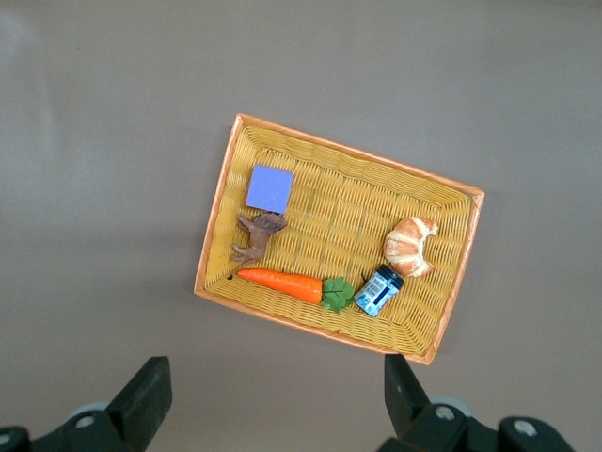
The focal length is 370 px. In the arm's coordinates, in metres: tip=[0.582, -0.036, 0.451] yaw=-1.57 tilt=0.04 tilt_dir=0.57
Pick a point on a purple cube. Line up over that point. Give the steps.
Purple cube: pixel (270, 184)
Where the gripper would land: (299, 241)
Error right in the picture ≈ -0.040 m
Error up in the picture ≈ 0.092 m
Picture right, in the arm's axes = (cos(yaw), sin(yaw)) = (cos(-1.57), sin(-1.57)) = (0.001, -1.000)
Picture up, in the arm's axes = (-sin(yaw), cos(yaw)) = (1.000, 0.001)
Move = error right × picture right + error up × picture up = -0.040 × (0.001, -1.000) + 0.092 × (1.000, 0.001) = (0.092, 0.040) m
New position = tip + move = (0.582, -0.036) + (0.092, 0.040) = (0.674, 0.004) m
Length of the move = √(0.092² + 0.040²) = 0.100 m
Lined up to begin with (within 0.02 m)? 0.100 ≥ 0.02, so no
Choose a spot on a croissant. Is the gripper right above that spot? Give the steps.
Croissant: pixel (404, 242)
Where the gripper would land: (299, 241)
Error right in the picture ≈ 0.163 m
Error up in the picture ≈ 0.001 m
Picture right, in the arm's axes = (cos(yaw), sin(yaw)) = (cos(-1.57), sin(-1.57)) = (0.001, -1.000)
Picture up, in the arm's axes = (-sin(yaw), cos(yaw)) = (1.000, 0.001)
Move = error right × picture right + error up × picture up = 0.163 × (0.001, -1.000) + 0.001 × (1.000, 0.001) = (0.001, -0.163) m
New position = tip + move = (0.582, -0.036) + (0.001, -0.163) = (0.583, -0.199) m
Length of the move = √(0.001² + (-0.163)²) = 0.163 m
Lined up (within 0.02 m)? 0.163 ≥ 0.02, so no
